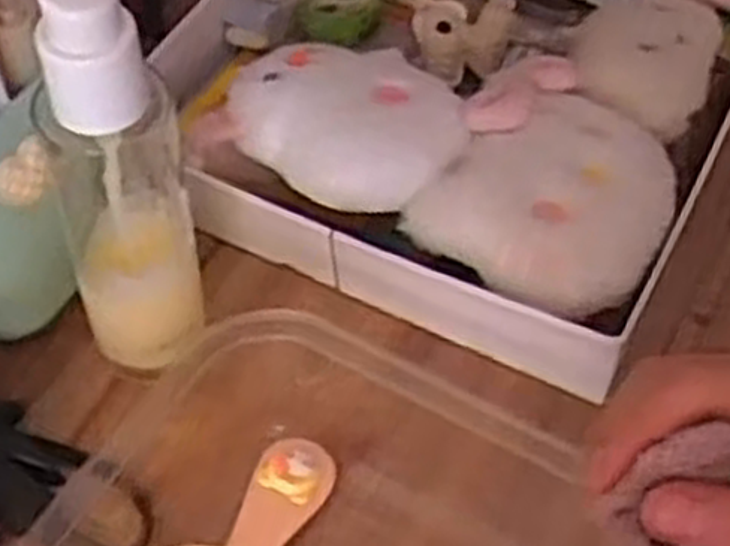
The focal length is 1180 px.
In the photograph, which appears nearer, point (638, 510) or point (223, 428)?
point (638, 510)

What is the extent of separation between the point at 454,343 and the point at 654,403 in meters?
0.130

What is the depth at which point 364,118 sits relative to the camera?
0.445m

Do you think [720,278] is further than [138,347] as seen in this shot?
Yes

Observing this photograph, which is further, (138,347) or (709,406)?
(138,347)

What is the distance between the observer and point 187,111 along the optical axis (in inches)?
21.25

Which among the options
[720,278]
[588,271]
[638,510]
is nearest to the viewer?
[638,510]

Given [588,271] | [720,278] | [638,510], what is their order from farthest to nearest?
[720,278], [588,271], [638,510]

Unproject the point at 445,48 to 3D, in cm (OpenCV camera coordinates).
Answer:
(3.6, -10.0, 51.8)

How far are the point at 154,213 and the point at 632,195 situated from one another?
17.8 cm

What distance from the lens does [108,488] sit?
0.425m

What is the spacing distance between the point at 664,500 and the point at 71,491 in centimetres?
20.4

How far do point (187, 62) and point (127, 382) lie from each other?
0.166 metres

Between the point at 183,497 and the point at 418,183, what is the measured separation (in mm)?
143

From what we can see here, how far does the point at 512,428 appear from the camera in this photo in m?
0.399

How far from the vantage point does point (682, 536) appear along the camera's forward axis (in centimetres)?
33.6

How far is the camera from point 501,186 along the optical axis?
43.7 cm

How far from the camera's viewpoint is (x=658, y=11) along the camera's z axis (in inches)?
20.13

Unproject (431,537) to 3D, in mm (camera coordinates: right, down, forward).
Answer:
(24, 92, 417)

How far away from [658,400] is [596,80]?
0.174 m

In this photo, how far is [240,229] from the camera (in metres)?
0.480

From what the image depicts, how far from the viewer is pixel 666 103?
48.5 centimetres

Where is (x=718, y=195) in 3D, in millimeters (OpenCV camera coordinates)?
(153, -34, 503)
